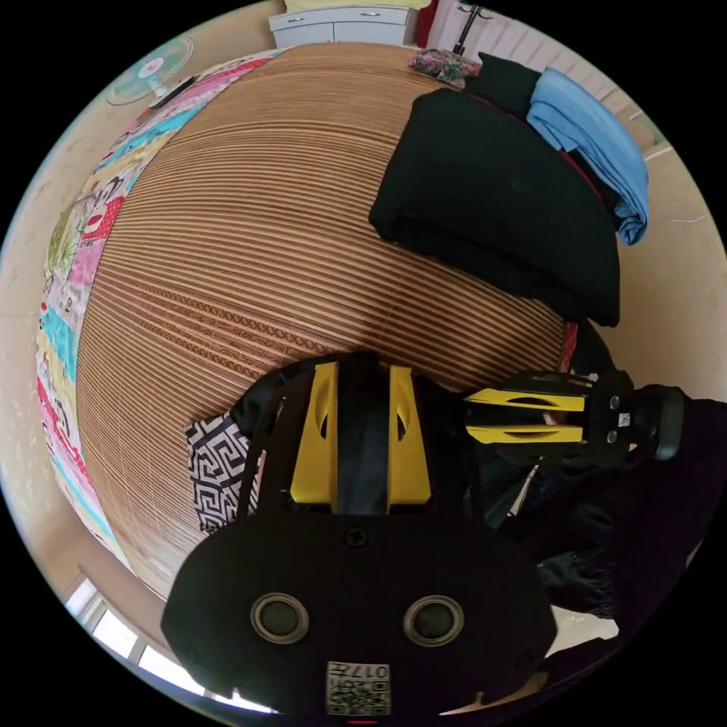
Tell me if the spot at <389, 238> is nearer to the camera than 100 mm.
no
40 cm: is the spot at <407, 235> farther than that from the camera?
no
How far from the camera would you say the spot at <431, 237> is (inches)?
6.7 in
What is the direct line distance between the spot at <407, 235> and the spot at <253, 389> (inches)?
8.2 in
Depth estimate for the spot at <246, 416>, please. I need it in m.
0.196 m
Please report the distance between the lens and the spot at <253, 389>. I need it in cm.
19.3 cm
